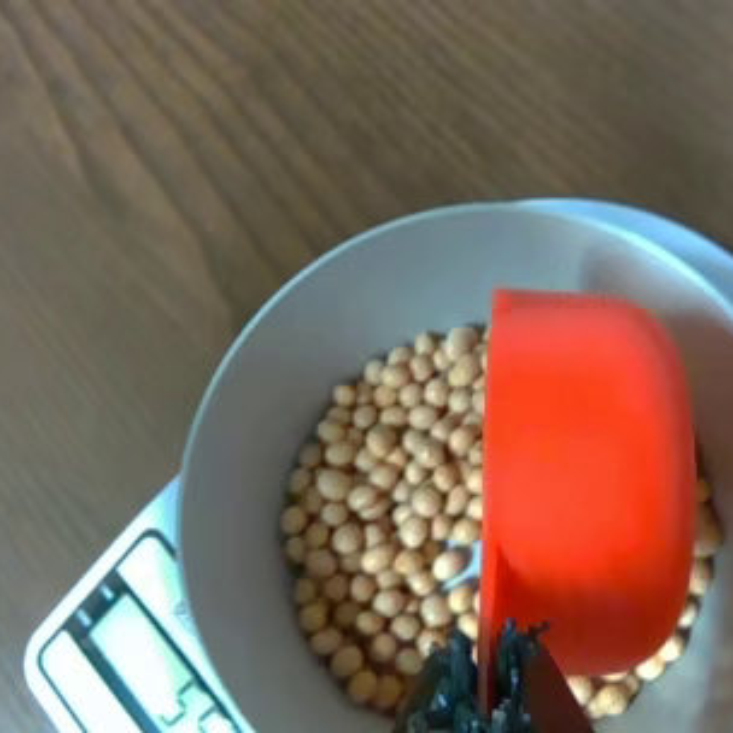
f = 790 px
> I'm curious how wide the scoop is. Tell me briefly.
I'd say 2.9 cm.
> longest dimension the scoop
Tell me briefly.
Maybe 5.5 cm.
